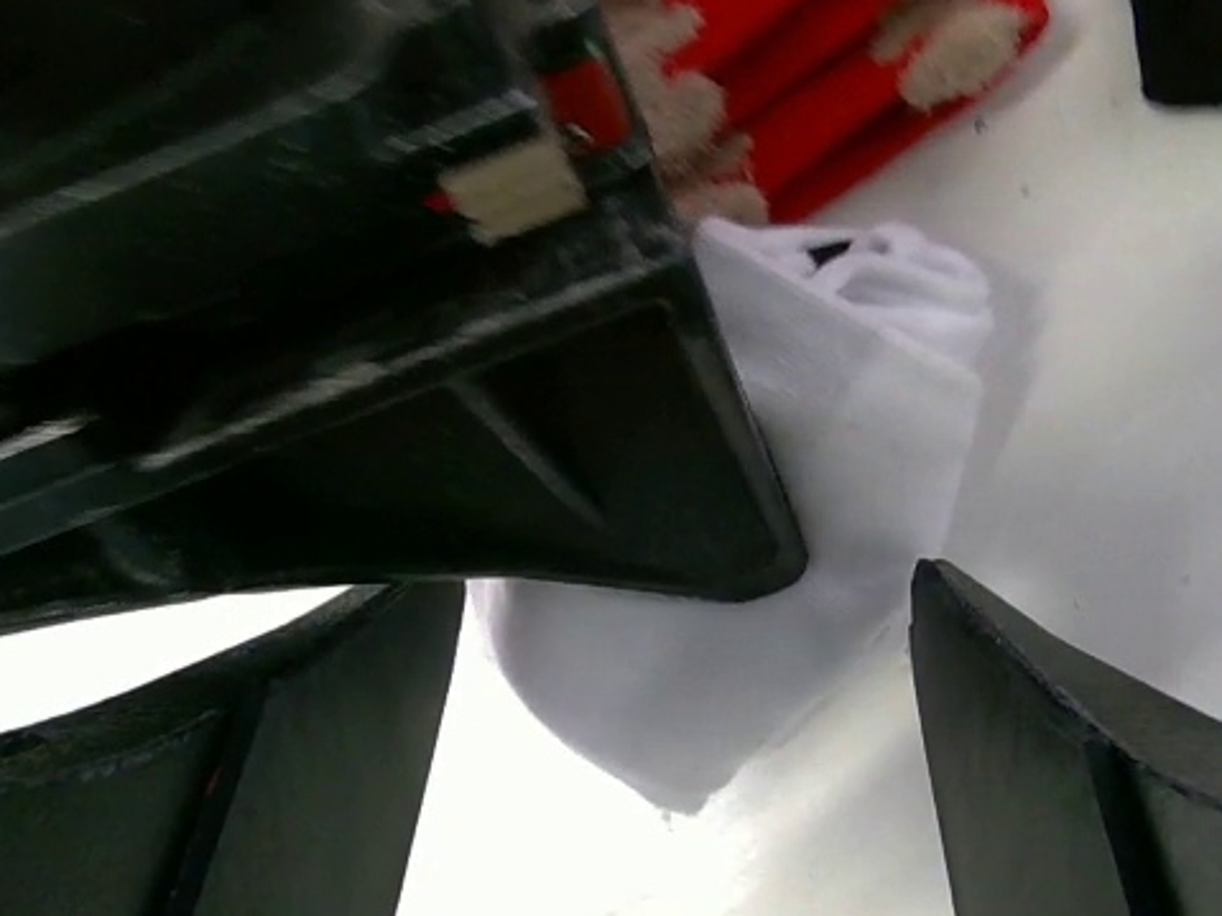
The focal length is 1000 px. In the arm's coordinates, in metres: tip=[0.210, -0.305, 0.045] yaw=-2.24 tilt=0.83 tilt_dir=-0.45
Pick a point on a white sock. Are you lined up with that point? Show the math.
White sock: at (855, 350)
Going straight down, the gripper lands at: (683, 576)
Error right in the picture ~ 0.025 m
Error up in the picture ~ 0.033 m
Picture right, in the arm's axes = (cos(yaw), sin(yaw)) = (cos(-2.24), sin(-2.24)) = (-0.620, -0.784)
Picture up, in the arm's axes = (-sin(yaw), cos(yaw)) = (0.784, -0.620)
Move = error right * picture right + error up * picture up = 0.025 * (-0.620, -0.784) + 0.033 * (0.784, -0.620) = (0.010, -0.040) m
Target = tip + move = (0.210, -0.305) + (0.010, -0.040) = (0.220, -0.345) m
Length of the move = sqrt(0.010**2 + (-0.040)**2) = 0.041 m
Lined up (within 0.02 m)? 0.041 >= 0.02, so no
